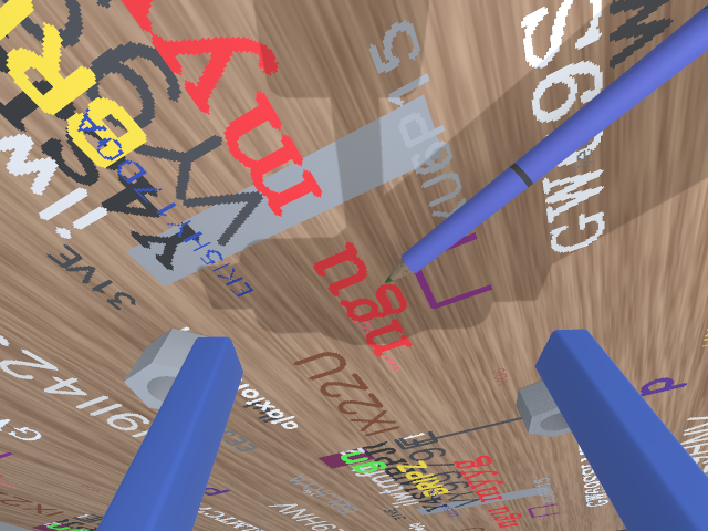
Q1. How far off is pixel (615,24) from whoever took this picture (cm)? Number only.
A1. 8.4

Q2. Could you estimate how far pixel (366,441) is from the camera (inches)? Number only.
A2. 8.8

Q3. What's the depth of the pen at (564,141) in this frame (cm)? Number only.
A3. 9.4

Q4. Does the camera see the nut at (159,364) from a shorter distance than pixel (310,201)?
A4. No.

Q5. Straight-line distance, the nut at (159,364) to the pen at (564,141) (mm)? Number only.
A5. 174

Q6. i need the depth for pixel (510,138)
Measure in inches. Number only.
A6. 4.0

